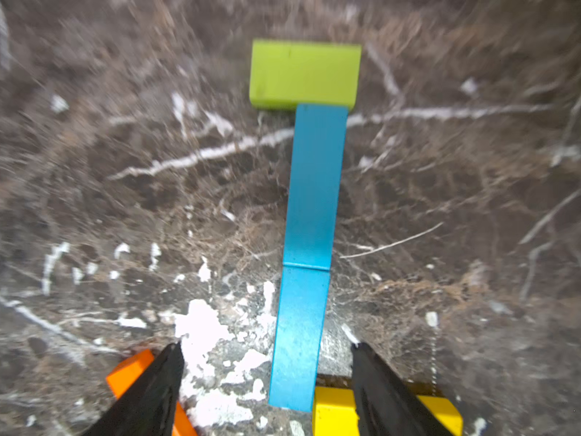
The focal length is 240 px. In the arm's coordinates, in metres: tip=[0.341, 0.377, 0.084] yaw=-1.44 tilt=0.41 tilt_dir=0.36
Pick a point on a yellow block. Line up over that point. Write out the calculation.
Yellow block: pixel (334, 411)
Where the gripper would land: (276, 299)
Error right in the picture ≈ 0.038 m
Error up in the picture ≈ -0.070 m
Picture right, in the arm's axes = (cos(yaw), sin(yaw)) = (cos(-1.44), sin(-1.44)) = (0.130, -0.991)
Picture up, in the arm's axes = (-sin(yaw), cos(yaw)) = (0.991, 0.130)
Move = error right * picture right + error up * picture up = 0.038 * (0.130, -0.991) + (-0.070) * (0.991, 0.130) = (-0.064, -0.047) m
New position = tip + move = (0.341, 0.377) + (-0.064, -0.047) = (0.277, 0.330) m
Distance to move = sqrt((-0.064)^2 + (-0.047)^2) = 0.079 m
Lined up before the move (within 0.02 m)? 0.079 >= 0.02, so no
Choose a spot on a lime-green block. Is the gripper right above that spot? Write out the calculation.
Lime-green block: pixel (305, 74)
Where the gripper would land: (276, 299)
Error right in the picture ≈ 0.016 m
Error up in the picture ≈ 0.123 m
Picture right, in the arm's axes = (cos(yaw), sin(yaw)) = (cos(-1.44), sin(-1.44)) = (0.130, -0.991)
Picture up, in the arm's axes = (-sin(yaw), cos(yaw)) = (0.991, 0.130)
Move = error right * picture right + error up * picture up = 0.016 * (0.130, -0.991) + 0.123 * (0.991, 0.130) = (0.124, 0.000) m
New position = tip + move = (0.341, 0.377) + (0.124, 0.000) = (0.465, 0.377) m
Distance to move = sqrt(0.124^2 + 0.000^2) = 0.124 m
Lined up (within 0.02 m)? 0.124 >= 0.02, so no
